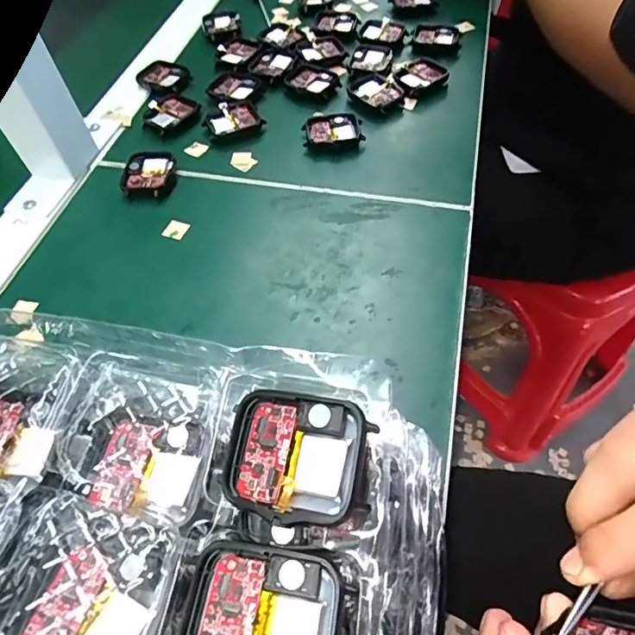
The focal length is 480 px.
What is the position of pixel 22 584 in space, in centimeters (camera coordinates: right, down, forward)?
(-8.8, 8.0, 14.4)

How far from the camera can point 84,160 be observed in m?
0.38

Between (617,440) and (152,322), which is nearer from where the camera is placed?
(617,440)

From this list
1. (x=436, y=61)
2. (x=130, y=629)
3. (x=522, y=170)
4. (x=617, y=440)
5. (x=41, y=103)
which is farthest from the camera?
(x=522, y=170)

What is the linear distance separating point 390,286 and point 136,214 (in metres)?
0.20

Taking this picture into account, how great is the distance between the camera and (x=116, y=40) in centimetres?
194.0

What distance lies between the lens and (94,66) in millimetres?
2033

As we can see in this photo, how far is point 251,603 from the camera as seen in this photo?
136 millimetres

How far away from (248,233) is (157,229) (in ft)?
0.22

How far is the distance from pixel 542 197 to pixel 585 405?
494 mm

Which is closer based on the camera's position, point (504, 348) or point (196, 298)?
point (196, 298)

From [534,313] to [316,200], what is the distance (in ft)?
1.71

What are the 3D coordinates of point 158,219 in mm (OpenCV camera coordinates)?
(-116, -72, 353)

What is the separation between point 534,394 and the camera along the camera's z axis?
0.86 m

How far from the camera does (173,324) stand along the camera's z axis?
0.31 meters

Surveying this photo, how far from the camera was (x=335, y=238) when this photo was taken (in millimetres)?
333

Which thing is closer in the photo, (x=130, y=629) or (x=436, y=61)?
(x=130, y=629)

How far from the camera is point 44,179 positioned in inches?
14.83

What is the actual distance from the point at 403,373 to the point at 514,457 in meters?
0.80

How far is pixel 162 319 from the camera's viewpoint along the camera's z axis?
311 millimetres

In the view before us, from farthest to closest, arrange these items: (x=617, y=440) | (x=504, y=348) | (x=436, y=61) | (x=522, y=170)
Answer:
(x=504, y=348) → (x=522, y=170) → (x=436, y=61) → (x=617, y=440)

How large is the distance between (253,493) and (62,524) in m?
0.06

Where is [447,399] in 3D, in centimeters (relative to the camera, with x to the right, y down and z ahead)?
(7.1, 4.4, 26.2)
